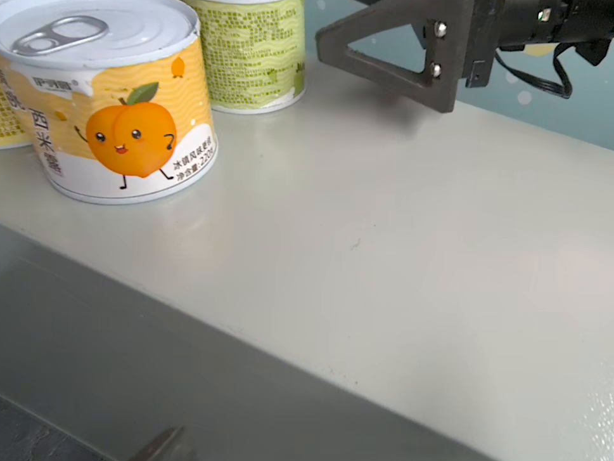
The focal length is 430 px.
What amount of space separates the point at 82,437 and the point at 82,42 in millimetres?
409

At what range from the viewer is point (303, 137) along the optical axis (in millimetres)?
249

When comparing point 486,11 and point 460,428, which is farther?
point 486,11

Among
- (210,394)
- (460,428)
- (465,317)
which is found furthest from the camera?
(210,394)

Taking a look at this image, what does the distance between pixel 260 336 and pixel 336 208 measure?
0.071m

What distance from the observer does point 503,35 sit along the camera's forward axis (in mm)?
235

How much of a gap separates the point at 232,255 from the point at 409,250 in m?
0.076

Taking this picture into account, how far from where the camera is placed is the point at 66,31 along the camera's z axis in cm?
19.0

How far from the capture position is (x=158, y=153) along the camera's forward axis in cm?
20.1

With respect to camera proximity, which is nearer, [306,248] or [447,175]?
[306,248]

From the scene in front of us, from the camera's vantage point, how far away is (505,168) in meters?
0.228

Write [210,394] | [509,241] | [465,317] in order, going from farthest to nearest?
1. [210,394]
2. [509,241]
3. [465,317]

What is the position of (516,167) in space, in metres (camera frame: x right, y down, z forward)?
(0.124, -0.035, 0.229)

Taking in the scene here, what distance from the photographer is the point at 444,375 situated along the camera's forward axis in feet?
0.487

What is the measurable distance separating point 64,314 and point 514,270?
0.219 m

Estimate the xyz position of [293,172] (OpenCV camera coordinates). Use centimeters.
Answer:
(-0.4, -2.9, 22.7)

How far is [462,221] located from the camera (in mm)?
200

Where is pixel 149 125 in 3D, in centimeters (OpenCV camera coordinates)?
(-6.1, -4.1, 19.2)

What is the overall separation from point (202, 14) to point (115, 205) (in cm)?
9.8

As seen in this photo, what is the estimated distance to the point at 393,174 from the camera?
225 mm

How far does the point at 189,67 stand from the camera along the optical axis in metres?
0.195

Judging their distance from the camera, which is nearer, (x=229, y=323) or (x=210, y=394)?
(x=229, y=323)

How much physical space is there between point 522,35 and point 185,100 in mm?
195
